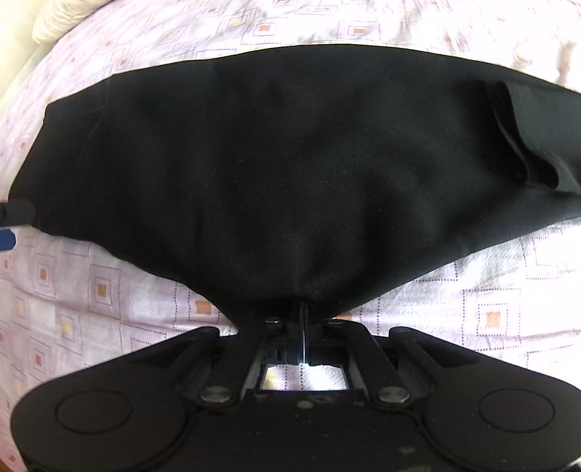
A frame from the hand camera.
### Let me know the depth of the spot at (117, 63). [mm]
288 mm

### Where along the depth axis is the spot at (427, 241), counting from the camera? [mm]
154 mm

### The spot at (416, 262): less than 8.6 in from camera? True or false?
true

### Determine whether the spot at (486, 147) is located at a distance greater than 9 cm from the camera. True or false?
true

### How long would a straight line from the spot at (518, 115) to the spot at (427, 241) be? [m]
0.133 m

